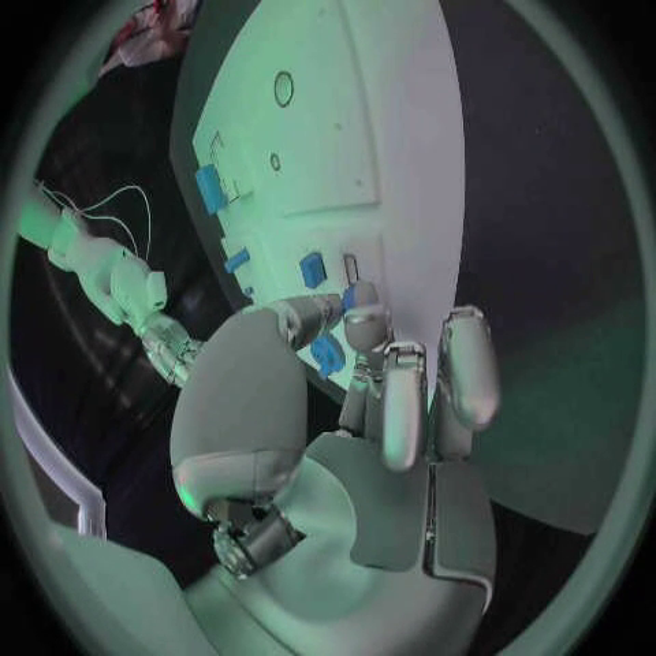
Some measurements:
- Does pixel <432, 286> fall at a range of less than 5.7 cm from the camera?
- No.
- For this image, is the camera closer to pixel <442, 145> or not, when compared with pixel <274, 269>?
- Yes.
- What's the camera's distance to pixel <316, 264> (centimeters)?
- 15.7 cm.
